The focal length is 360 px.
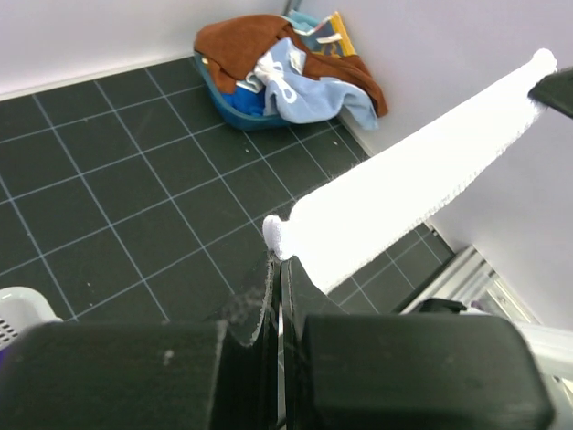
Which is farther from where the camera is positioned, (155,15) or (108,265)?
(155,15)

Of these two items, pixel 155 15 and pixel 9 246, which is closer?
pixel 9 246

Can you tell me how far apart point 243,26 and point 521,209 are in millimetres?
666

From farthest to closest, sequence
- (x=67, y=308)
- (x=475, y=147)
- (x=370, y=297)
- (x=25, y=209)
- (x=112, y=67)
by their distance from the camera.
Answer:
(x=112, y=67) > (x=370, y=297) > (x=25, y=209) > (x=67, y=308) > (x=475, y=147)

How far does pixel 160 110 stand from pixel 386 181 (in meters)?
0.654

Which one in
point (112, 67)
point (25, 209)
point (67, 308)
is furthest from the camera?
point (112, 67)

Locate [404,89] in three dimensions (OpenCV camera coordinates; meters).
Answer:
(0.257, -0.275, 0.778)

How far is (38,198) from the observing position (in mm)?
568

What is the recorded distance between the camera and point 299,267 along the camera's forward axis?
12.4 cm

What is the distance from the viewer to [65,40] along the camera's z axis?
0.629 m

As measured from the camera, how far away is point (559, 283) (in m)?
0.707

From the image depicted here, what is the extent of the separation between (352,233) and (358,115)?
2.230 ft

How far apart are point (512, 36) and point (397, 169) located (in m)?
0.596

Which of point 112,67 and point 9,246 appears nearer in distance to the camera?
point 9,246

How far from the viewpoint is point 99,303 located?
1.730 ft

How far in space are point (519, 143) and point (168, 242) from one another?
653 millimetres

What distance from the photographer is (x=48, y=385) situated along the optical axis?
30 millimetres

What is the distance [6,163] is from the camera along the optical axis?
576mm

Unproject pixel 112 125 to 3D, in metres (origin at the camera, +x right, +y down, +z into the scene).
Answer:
(-0.324, -0.167, 0.668)

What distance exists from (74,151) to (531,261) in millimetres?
909

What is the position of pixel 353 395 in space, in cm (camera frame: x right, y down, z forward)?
(0.6, 1.5, 3.0)

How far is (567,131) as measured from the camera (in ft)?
1.935

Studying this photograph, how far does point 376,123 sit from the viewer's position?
821mm
